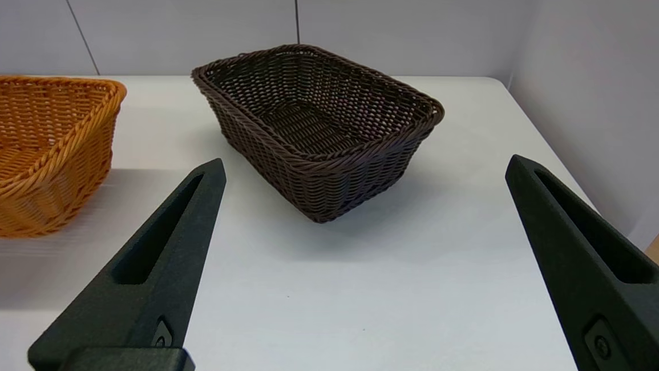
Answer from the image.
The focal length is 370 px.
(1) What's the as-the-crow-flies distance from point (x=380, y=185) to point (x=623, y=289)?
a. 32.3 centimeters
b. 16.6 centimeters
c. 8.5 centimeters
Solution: a
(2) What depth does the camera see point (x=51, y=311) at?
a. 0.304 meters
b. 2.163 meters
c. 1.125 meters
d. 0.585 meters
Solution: a
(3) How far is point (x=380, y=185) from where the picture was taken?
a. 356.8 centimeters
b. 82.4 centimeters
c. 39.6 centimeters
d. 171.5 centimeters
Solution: c
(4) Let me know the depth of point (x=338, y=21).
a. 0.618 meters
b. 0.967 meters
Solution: a
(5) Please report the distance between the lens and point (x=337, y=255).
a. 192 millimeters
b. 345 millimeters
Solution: b
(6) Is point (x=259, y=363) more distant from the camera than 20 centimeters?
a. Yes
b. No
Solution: a
